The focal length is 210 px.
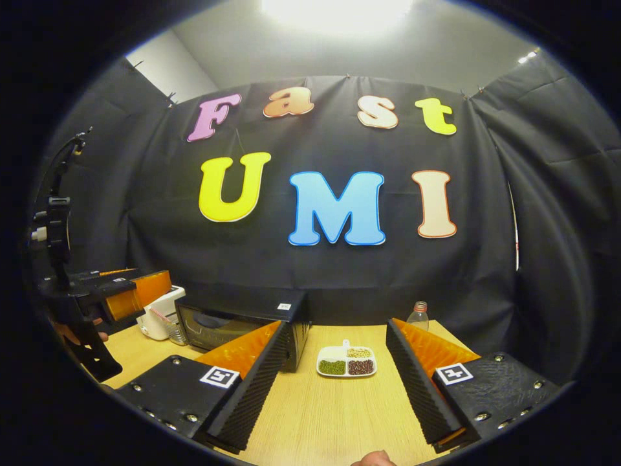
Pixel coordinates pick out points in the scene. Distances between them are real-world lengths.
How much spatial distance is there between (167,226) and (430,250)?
1080mm

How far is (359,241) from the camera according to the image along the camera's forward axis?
2.226 feet

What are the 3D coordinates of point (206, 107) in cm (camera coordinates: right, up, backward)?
(-58.9, 75.7, -81.7)

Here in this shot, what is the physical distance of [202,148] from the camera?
2.572 feet

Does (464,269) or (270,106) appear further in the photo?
(270,106)

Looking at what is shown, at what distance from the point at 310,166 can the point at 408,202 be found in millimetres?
381

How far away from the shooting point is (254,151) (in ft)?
2.462

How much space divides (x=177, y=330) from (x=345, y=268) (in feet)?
1.976

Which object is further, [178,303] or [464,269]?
[464,269]

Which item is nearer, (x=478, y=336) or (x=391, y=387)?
(x=391, y=387)

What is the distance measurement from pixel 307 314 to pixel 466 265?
25.11 inches

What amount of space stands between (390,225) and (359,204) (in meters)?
0.134

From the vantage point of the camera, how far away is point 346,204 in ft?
2.266

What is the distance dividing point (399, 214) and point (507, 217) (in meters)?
0.523

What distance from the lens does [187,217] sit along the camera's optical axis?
2.502ft

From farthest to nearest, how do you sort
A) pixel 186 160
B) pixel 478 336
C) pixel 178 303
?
pixel 186 160
pixel 478 336
pixel 178 303

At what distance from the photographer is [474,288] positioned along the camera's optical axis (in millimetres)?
615

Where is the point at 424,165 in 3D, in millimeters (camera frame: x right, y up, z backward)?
(430, 301, -674)

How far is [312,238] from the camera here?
0.696 meters

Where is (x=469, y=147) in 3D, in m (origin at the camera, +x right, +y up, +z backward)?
(0.694, 0.449, -0.649)

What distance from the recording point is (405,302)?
65.4 centimetres

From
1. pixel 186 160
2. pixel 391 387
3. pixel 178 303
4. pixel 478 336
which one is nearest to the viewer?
pixel 391 387

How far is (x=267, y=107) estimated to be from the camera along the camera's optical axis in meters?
0.770
